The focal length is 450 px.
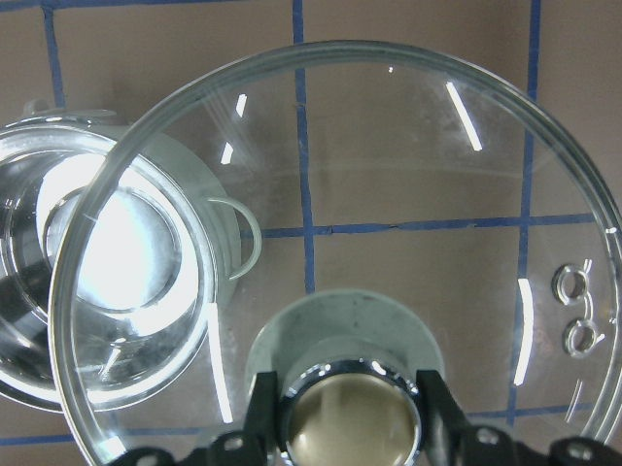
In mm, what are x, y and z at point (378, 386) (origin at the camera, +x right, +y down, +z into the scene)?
(18, 47, 134)

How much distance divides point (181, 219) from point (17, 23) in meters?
0.277

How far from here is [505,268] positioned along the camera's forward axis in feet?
1.645

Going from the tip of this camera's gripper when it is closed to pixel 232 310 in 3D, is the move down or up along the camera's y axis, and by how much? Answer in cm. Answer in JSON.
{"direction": "down", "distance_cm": 2.9}

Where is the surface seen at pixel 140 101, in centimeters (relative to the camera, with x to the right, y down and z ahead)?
(-17.7, -12.9, 45.1)

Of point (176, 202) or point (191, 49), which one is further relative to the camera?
point (191, 49)

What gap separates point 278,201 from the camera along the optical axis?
1.564 feet

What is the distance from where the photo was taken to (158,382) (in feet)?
1.234

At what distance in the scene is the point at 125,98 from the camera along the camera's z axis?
1.476ft

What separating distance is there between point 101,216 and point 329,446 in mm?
133

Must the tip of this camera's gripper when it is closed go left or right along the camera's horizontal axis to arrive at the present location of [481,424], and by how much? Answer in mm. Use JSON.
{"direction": "right", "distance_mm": 31}

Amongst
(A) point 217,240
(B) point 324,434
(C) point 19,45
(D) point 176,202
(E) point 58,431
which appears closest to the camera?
(B) point 324,434

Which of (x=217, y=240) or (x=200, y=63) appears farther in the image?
(x=200, y=63)

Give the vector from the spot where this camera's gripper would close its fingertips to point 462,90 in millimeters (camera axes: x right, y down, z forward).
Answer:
(50, -119, 29)

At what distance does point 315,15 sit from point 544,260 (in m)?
0.360

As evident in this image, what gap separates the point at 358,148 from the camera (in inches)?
18.41

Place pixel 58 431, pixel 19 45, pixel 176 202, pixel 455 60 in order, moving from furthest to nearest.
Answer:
pixel 58 431
pixel 19 45
pixel 176 202
pixel 455 60

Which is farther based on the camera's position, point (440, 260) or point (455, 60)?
point (440, 260)

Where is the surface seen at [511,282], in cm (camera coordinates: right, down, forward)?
(21.9, 6.0, 50.5)

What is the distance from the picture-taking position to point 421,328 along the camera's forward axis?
16.0 centimetres

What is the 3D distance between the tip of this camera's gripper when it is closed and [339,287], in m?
0.341

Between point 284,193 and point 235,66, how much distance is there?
297mm

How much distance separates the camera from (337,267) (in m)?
0.495

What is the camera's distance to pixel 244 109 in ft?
1.458

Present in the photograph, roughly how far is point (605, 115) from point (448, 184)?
178mm

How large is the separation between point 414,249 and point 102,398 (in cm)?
33.2

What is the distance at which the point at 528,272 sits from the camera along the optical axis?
503 millimetres
